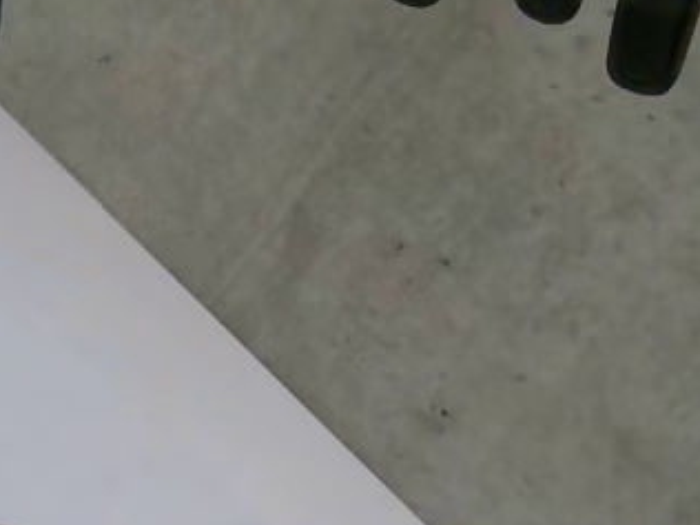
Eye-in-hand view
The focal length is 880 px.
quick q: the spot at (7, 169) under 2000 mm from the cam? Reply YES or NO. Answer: YES.
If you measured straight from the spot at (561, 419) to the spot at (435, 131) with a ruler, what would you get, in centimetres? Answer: 23.7 cm.
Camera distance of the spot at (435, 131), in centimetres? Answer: 67.1 cm.
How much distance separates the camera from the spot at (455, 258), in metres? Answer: 0.668 m.
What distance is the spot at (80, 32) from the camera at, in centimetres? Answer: 78.5 cm.
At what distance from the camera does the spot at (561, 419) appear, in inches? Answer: 25.2 in.
